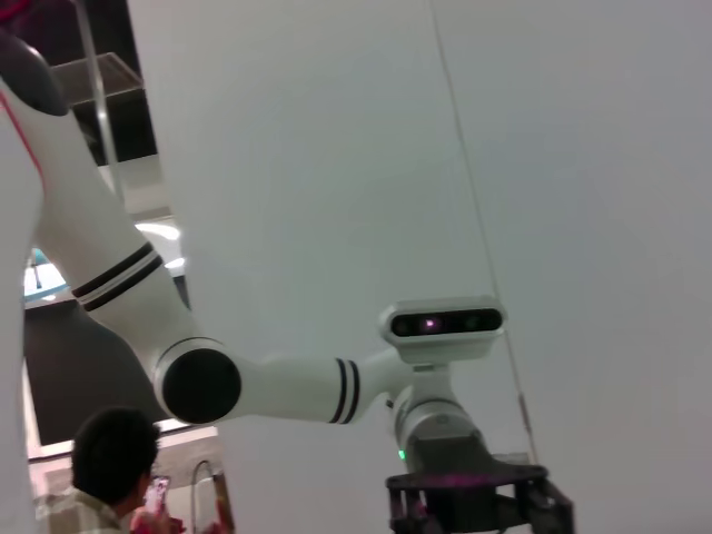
Question: Would you say the point at (688,296) sits under 30 cm away from the camera?
Answer: no

Question: Quick one: depth of the point at (231,248)? Round it. Tell me briefly.
Answer: Maybe 91 cm.

Question: depth from camera for the point at (557,395)
Round it. Tell me briefly.
Answer: Around 85 cm.

